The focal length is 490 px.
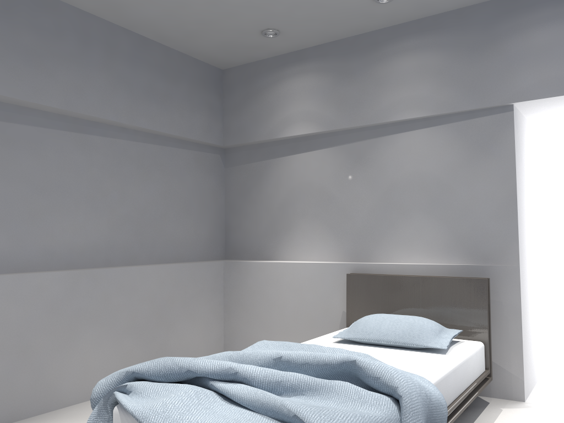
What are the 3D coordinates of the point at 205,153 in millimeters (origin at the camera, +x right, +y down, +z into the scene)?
(-729, -551, 4634)

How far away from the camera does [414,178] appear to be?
12.2 ft

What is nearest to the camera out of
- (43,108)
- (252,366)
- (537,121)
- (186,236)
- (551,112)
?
(252,366)

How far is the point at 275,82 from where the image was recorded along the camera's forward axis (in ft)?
14.5

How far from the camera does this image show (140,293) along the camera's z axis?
3739 millimetres

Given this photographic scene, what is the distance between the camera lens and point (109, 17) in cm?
362

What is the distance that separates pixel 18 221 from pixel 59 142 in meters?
0.62

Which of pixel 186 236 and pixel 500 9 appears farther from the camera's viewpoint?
pixel 186 236

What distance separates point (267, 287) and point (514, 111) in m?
2.34

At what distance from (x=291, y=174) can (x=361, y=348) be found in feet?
6.14

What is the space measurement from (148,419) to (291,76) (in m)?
3.26

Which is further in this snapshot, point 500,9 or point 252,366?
point 500,9

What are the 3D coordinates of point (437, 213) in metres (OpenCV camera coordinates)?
(1.15, 0.01, 3.62)

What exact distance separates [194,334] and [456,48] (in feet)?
10.0

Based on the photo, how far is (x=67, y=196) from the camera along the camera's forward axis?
3.47 meters

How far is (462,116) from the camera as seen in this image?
3.54 meters

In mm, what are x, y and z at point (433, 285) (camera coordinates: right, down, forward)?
(1053, 514, 3389)

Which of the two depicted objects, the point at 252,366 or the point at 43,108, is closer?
the point at 252,366

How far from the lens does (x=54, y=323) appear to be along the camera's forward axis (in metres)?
3.21

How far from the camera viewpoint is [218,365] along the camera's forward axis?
6.69 ft

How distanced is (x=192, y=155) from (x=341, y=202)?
145 cm

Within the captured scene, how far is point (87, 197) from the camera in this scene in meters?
3.61

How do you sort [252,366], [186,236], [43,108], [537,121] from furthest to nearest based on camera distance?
1. [186,236]
2. [537,121]
3. [43,108]
4. [252,366]
